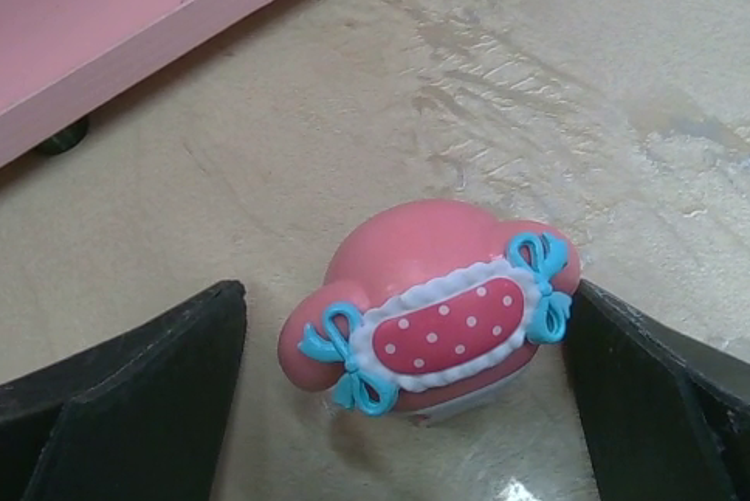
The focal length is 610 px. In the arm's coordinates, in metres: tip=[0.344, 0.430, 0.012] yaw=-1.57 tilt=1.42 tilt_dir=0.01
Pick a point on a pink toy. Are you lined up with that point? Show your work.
Pink toy: at (440, 300)
Where the gripper would land if lowered straight down: (400, 293)
Error right in the picture ≈ 0.010 m
Error up in the picture ≈ -0.021 m
Picture right, in the arm's axes = (cos(yaw), sin(yaw)) = (cos(-1.57), sin(-1.57)) = (0.001, -1.000)
Picture up, in the arm's axes = (-sin(yaw), cos(yaw)) = (1.000, 0.001)
Move = error right × picture right + error up × picture up = 0.010 × (0.001, -1.000) + (-0.021) × (1.000, 0.001) = (-0.021, -0.010) m
Target = tip + move = (0.344, 0.430) + (-0.021, -0.010) = (0.323, 0.420) m
Distance to move = √((-0.021)² + (-0.010)²) = 0.023 m
Lined up (within 0.02 m)? 0.023 ≥ 0.02, so no
